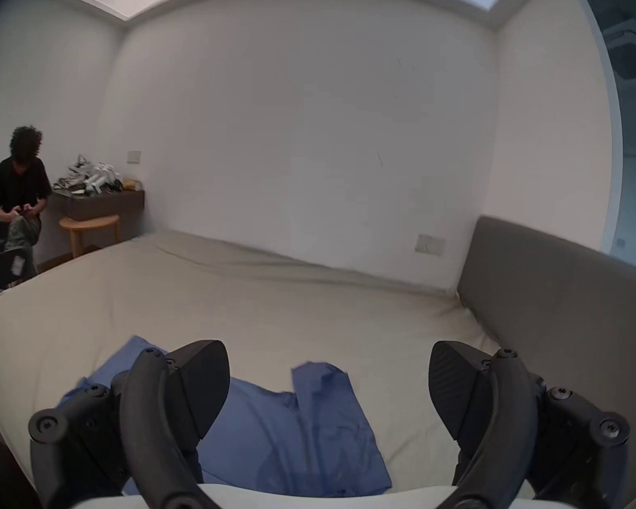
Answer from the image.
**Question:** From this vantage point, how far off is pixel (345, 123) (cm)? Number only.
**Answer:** 111.4

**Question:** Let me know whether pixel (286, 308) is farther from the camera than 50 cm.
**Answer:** yes

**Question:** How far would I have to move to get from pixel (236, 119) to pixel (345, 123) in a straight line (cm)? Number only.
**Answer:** 65.6

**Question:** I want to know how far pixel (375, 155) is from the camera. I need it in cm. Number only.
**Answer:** 114.5

